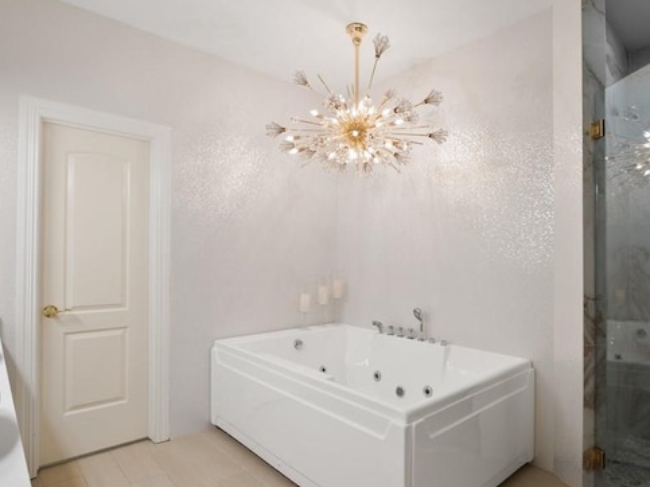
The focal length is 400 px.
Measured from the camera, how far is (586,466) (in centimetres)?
199

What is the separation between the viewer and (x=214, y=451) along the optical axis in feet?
8.54

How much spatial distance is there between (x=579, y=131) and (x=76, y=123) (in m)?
2.91

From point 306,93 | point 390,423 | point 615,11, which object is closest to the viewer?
point 390,423

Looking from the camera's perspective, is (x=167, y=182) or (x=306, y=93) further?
(x=306, y=93)

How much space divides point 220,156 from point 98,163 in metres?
0.77

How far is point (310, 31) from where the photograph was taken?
2.67 metres

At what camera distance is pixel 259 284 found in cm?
322

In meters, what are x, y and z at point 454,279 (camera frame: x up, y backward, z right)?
(-0.25, -2.72, 0.92)

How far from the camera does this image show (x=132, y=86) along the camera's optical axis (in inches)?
107

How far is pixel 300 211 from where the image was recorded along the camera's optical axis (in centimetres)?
348

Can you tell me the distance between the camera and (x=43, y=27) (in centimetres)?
245

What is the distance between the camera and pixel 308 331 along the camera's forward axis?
3.27 meters

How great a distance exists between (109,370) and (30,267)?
79 centimetres

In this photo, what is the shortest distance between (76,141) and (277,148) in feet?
4.46

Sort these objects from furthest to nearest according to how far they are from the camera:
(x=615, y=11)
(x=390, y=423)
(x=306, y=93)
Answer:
(x=306, y=93) > (x=615, y=11) > (x=390, y=423)

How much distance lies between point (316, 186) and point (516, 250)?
6.04 ft

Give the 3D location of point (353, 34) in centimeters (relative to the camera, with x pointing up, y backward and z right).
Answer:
(134, -259, 19)

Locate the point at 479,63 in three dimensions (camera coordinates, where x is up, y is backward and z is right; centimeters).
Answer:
(122, -264, 106)

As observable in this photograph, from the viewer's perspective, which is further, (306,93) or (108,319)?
(306,93)

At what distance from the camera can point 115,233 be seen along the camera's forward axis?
269 cm

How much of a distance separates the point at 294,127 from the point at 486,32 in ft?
5.38
